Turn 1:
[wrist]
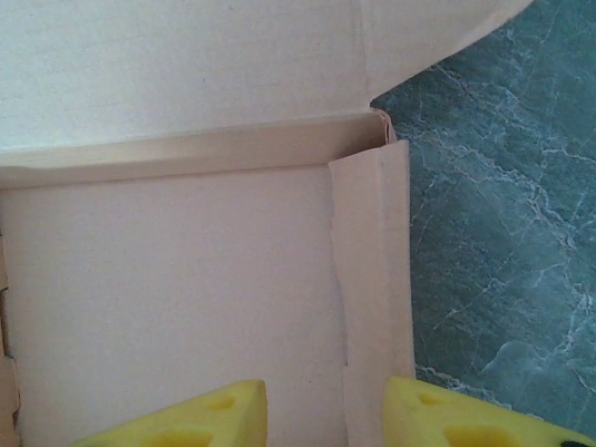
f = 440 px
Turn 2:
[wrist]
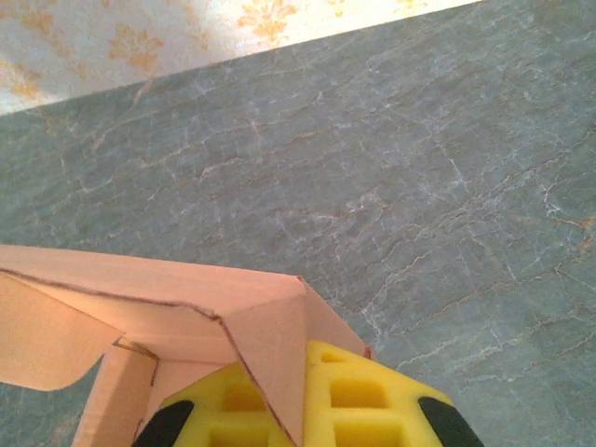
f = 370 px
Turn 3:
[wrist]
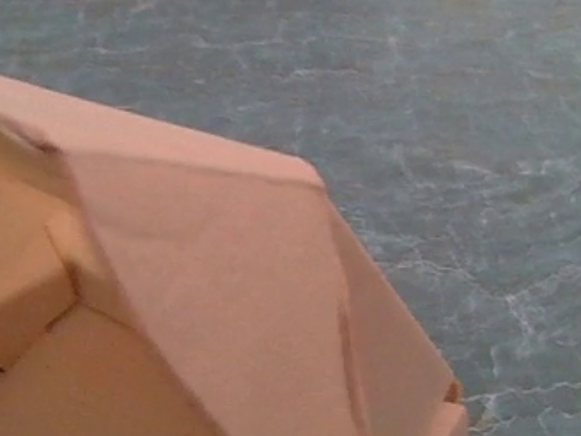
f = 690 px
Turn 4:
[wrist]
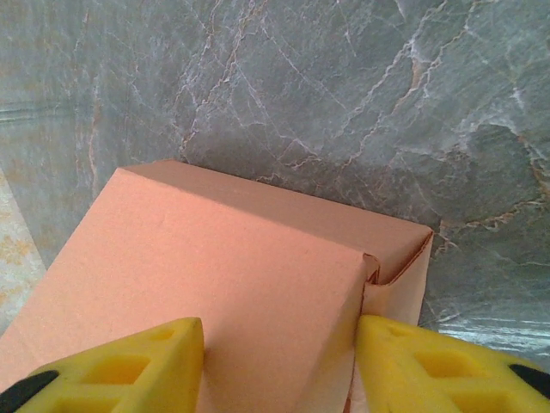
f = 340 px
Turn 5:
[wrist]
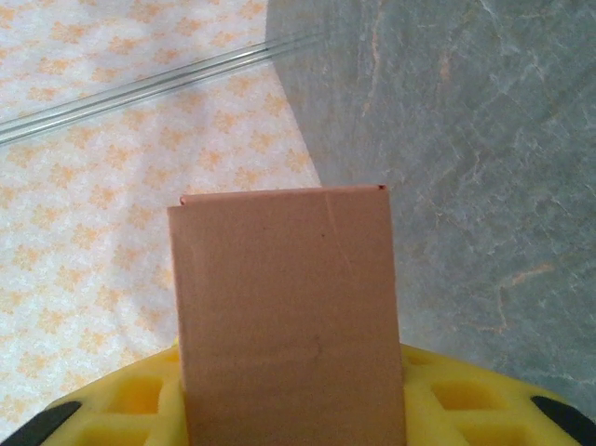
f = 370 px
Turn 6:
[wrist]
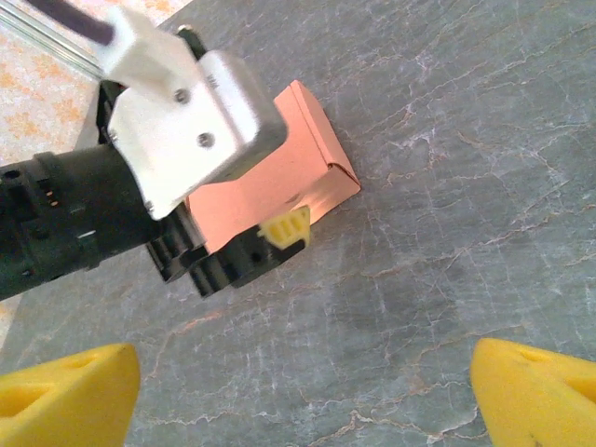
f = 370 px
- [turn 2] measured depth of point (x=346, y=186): 28.2 cm.
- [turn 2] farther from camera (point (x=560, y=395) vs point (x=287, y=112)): Point (x=287, y=112).
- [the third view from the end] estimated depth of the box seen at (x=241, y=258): 10.3 cm.
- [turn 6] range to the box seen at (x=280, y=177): 27.5 cm.
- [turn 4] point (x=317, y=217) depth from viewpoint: 11.3 cm.
